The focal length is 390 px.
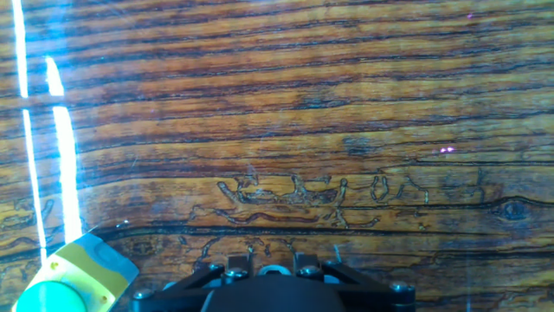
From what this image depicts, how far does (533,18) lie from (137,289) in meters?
0.491

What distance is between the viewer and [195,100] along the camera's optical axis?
15.75 inches

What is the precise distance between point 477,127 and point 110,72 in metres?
0.377

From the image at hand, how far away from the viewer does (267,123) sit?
1.318 ft

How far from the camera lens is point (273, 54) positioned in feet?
1.295

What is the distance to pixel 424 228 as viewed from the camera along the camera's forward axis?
40.9 cm

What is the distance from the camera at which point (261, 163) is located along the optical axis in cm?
40.5

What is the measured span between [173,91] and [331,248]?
23.1 centimetres

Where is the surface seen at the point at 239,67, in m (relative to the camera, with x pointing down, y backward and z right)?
(-0.086, -0.396, -0.041)

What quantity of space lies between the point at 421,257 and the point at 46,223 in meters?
0.396

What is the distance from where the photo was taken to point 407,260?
0.412m

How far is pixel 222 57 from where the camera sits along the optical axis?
396 mm

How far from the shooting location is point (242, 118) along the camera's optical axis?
40.1 centimetres

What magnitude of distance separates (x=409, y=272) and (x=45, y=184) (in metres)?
0.392

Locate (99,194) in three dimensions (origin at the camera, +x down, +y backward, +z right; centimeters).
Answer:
(4.4, -41.0, -18.9)

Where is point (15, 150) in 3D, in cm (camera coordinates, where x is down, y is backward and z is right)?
(-0.2, -40.6, -27.4)

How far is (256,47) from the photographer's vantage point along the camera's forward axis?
1.294ft

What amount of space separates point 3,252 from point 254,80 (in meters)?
0.324
